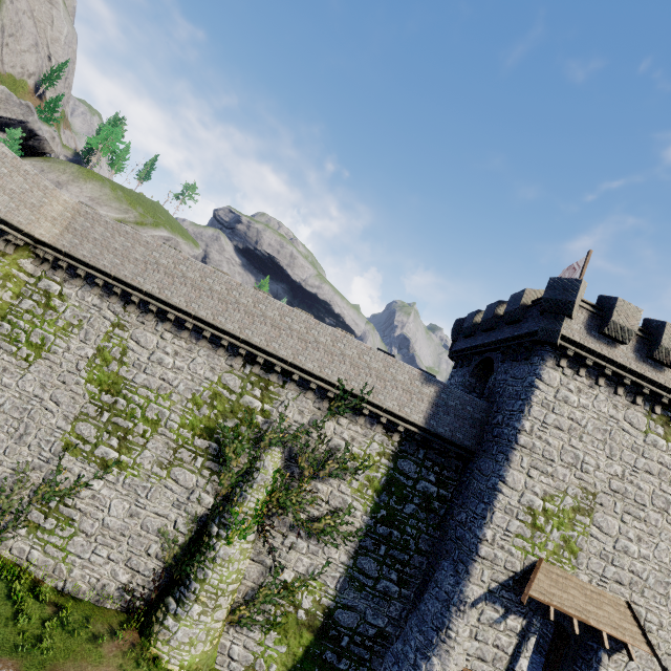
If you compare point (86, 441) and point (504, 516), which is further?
point (86, 441)

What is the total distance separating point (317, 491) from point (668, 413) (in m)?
17.2

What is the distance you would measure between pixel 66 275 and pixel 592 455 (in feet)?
88.0

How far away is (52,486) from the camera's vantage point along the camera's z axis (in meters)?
15.4

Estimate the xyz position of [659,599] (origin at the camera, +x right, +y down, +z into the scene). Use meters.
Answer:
(14.05, 11.42, 14.53)

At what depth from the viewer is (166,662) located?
13.5 meters

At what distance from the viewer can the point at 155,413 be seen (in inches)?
649

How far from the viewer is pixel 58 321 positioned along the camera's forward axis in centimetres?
1670

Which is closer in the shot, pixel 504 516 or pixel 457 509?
pixel 504 516

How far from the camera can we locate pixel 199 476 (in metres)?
16.2

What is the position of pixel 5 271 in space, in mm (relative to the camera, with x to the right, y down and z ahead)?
(-16047, -3138, 16328)

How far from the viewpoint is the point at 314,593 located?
15945mm

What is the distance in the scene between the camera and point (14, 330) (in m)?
16.4

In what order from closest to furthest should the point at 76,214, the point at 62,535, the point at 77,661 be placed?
1. the point at 77,661
2. the point at 62,535
3. the point at 76,214

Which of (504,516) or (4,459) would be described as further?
(4,459)

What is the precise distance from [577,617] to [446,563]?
16.5 ft

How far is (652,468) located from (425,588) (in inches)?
469

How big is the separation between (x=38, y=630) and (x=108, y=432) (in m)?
7.37

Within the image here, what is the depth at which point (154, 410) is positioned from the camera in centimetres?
1650

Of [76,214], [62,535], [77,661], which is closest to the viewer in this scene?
[77,661]

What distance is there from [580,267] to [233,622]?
84.0 ft

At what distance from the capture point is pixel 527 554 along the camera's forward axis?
562 inches

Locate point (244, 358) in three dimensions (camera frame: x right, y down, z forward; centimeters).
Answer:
(-468, 116, 1731)
